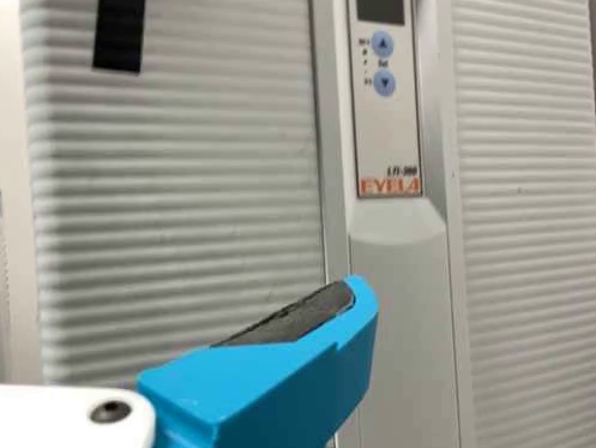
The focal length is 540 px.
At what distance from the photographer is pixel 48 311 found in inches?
6.81

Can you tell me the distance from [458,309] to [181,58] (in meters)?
0.138

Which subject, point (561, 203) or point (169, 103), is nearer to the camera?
point (169, 103)

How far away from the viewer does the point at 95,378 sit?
0.575 feet

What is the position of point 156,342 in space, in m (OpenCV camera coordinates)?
(-0.048, 0.040, 0.181)

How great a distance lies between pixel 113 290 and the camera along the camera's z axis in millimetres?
178

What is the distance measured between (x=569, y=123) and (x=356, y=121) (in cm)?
9.4

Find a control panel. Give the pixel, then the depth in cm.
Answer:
(385, 136), 20.8 cm

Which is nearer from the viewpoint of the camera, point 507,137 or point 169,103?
point 169,103

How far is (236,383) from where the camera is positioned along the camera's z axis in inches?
3.04

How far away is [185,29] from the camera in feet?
0.603

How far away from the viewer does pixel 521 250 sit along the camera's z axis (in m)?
0.222

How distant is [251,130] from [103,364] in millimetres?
94

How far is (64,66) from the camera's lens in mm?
172

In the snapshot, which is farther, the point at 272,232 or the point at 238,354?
the point at 272,232

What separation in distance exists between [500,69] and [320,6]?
3.08 inches

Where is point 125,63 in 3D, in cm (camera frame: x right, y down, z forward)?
(-5.7, -5.3, 17.8)

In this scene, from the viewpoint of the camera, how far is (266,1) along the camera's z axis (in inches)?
7.59
